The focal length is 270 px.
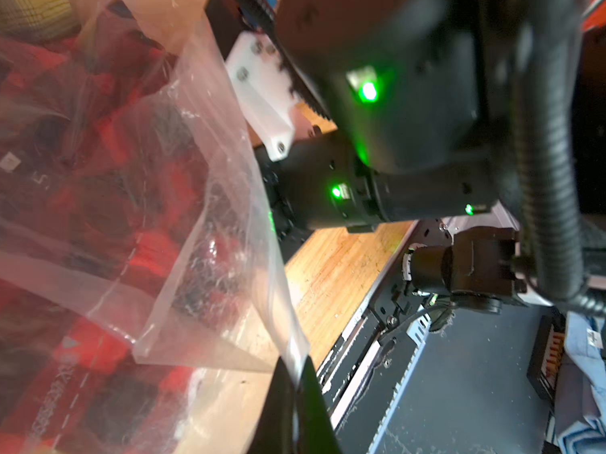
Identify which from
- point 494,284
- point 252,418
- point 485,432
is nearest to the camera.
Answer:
point 252,418

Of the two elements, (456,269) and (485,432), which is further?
(485,432)

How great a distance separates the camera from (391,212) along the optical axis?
156 mm

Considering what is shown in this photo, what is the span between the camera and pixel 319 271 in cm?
33.8

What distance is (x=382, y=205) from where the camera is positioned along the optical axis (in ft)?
0.503

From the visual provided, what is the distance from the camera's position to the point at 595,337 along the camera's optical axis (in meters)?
0.523

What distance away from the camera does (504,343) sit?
52.6 cm

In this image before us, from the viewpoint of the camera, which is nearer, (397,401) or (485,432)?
(397,401)

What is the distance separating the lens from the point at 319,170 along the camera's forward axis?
159mm

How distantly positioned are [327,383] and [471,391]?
0.291m

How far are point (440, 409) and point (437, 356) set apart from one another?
0.068 metres

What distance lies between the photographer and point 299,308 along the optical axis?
317 mm

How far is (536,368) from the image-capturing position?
55.3 centimetres

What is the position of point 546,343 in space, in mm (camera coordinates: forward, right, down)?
(577, 495, 222)

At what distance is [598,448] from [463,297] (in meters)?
0.420

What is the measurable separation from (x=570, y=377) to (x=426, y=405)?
340 millimetres

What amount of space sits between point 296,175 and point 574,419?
0.661 m

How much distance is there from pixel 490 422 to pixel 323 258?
41.7 cm

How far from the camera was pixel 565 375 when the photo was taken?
1.771ft

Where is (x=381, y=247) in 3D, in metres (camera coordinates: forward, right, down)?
(0.395, 0.111, 0.026)

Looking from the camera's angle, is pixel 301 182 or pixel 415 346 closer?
pixel 301 182

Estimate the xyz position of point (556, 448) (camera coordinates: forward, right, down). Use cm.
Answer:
(54.0, 47.5, 38.9)

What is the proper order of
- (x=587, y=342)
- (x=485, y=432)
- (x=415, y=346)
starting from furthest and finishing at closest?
1. (x=587, y=342)
2. (x=485, y=432)
3. (x=415, y=346)
